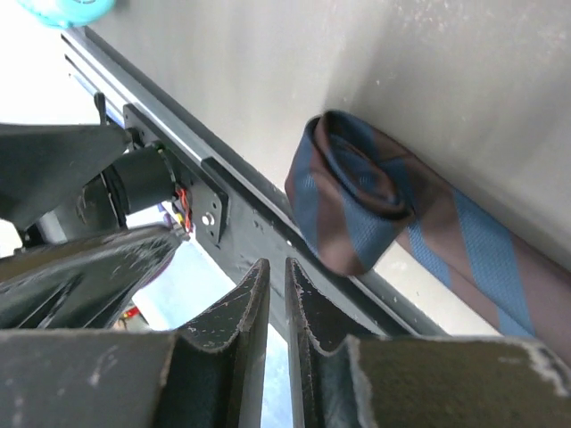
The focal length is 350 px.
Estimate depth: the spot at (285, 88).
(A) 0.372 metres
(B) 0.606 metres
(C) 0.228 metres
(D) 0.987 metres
(C) 0.228 metres
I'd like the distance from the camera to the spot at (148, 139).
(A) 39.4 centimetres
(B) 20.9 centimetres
(A) 39.4 centimetres
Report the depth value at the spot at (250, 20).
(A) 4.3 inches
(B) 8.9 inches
(B) 8.9 inches
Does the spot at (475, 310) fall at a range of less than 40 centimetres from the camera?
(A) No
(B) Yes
(B) Yes
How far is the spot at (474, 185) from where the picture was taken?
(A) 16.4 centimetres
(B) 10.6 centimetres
(A) 16.4 centimetres
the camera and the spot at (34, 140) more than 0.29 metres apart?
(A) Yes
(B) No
(B) No
